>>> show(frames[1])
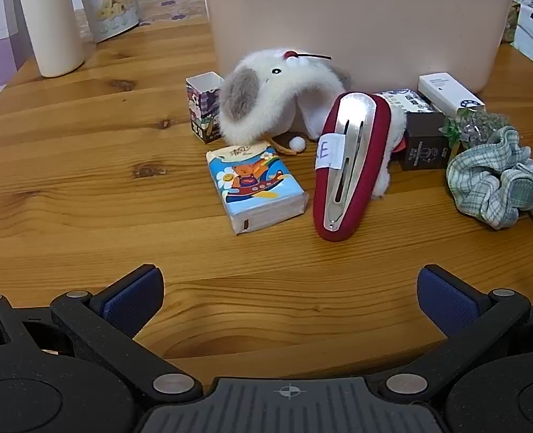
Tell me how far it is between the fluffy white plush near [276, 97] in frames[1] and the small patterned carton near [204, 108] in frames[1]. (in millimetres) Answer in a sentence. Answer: I get 63 millimetres.
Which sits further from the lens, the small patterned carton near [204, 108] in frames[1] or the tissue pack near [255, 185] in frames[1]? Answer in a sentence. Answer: It's the small patterned carton.
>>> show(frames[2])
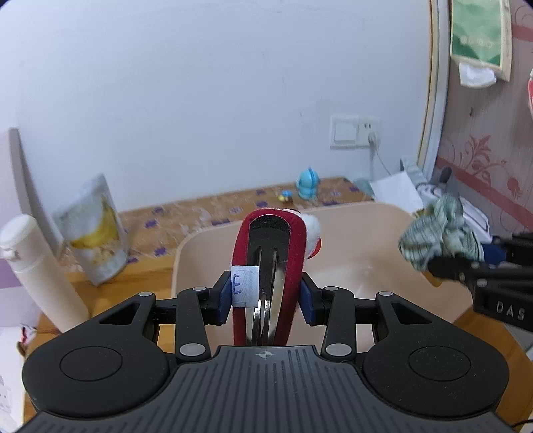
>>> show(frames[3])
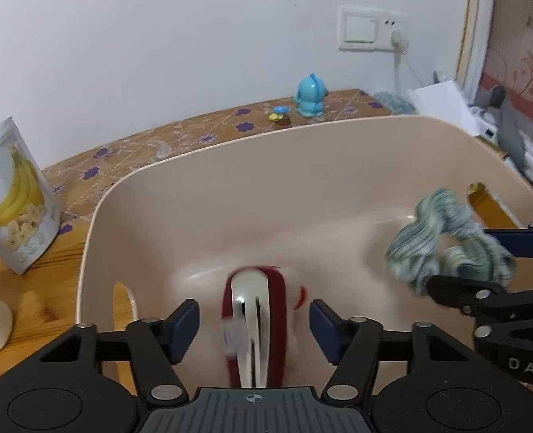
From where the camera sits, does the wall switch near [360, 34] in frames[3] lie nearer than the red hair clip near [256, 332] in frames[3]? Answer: No.
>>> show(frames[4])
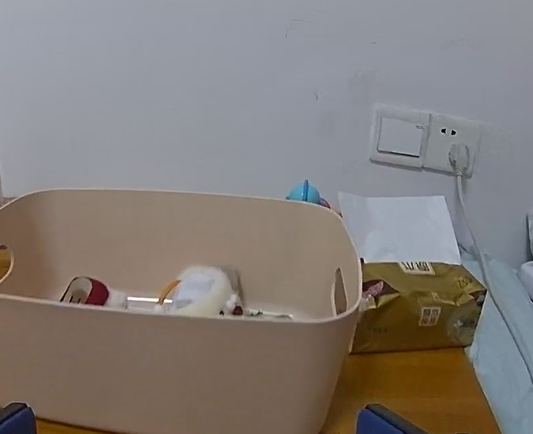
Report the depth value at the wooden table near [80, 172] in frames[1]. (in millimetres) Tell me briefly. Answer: Maybe 296 millimetres.
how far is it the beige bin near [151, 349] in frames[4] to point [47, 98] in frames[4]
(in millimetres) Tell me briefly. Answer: Around 582 millimetres.
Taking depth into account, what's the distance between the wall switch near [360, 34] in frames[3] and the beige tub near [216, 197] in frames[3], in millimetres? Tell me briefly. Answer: Looks like 472 millimetres.
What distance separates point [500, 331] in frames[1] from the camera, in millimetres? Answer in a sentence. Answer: The depth is 74 millimetres.
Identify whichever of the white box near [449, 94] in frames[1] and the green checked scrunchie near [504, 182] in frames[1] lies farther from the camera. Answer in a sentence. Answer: It's the white box.
